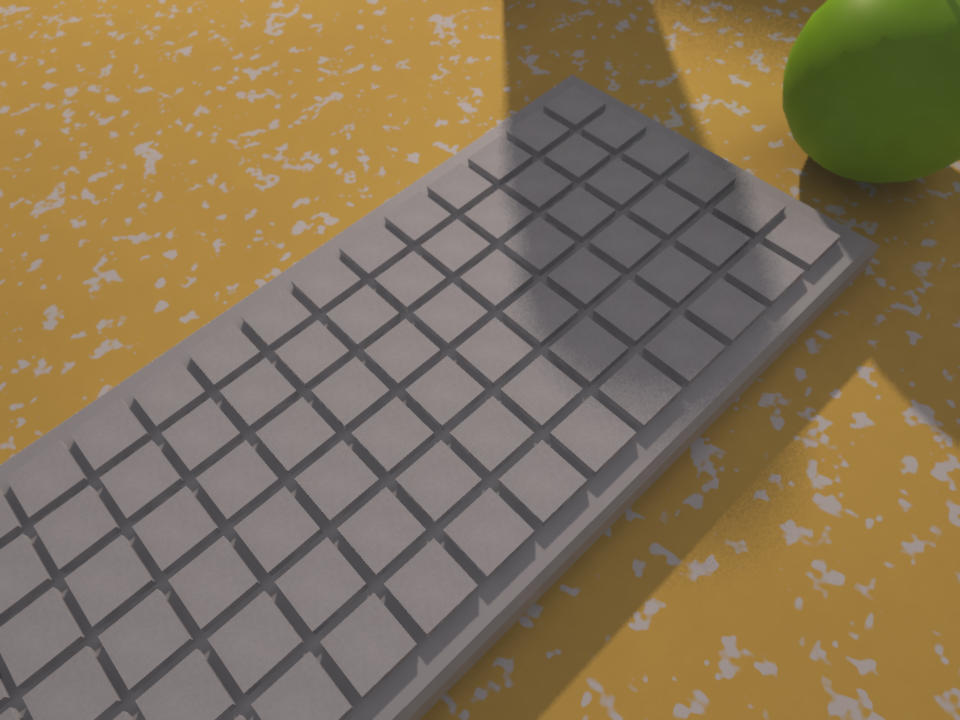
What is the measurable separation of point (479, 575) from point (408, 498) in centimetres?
2.7

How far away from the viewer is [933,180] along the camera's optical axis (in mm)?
249

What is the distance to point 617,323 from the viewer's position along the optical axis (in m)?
0.205

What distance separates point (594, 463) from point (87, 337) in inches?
6.89

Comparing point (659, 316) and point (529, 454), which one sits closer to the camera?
point (529, 454)

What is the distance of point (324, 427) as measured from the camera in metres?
0.193

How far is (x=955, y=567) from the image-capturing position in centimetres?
17.8

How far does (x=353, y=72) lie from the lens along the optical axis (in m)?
0.308

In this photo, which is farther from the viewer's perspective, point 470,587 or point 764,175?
point 764,175

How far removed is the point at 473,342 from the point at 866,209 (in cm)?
14.8

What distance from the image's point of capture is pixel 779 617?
17.4 centimetres

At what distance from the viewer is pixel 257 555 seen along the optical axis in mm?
175

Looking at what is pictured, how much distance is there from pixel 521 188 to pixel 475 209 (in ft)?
0.058

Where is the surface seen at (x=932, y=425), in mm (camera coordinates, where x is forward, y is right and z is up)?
(199, 127, -18)

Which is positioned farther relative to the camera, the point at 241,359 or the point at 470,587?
the point at 241,359

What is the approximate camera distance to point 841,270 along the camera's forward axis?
21.3cm

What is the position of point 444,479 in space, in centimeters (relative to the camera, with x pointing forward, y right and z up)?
(18.2, -0.9, -3.1)
